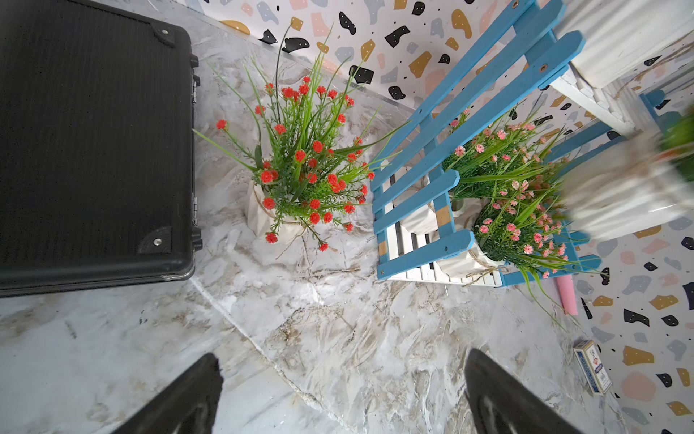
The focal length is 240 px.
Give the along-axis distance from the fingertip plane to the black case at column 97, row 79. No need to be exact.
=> 0.22 metres
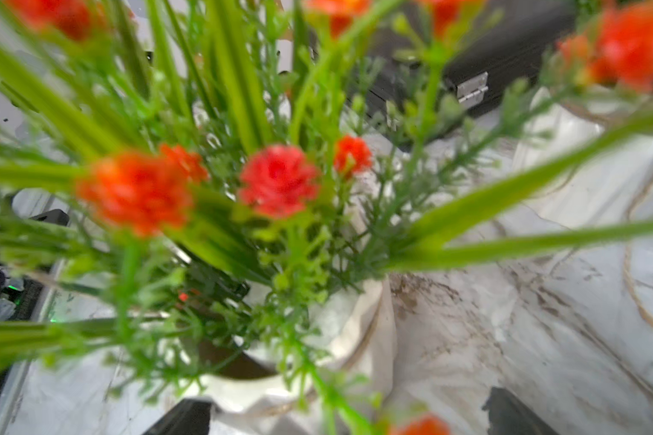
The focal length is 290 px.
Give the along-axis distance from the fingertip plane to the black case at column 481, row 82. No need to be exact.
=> 0.21 metres
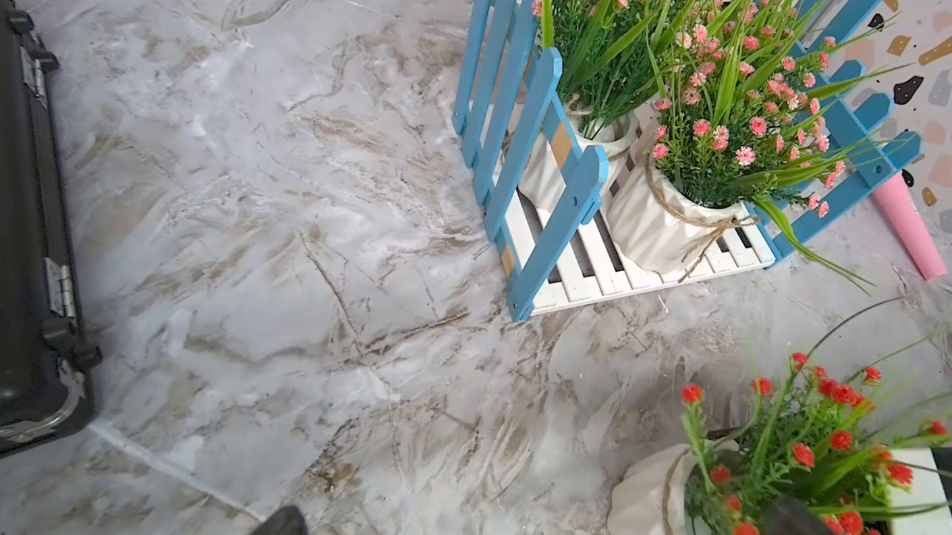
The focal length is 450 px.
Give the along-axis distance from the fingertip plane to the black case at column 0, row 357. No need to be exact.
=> 0.10 metres
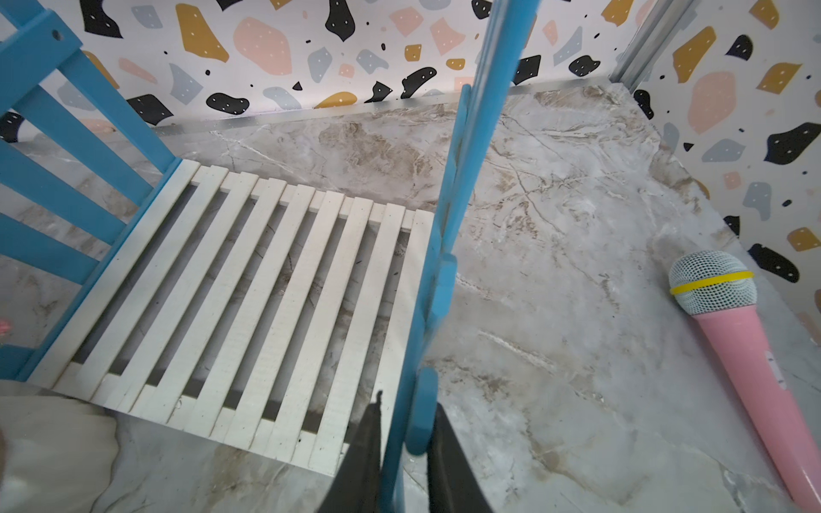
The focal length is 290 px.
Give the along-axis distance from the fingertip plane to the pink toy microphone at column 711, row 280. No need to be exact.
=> 0.14 metres
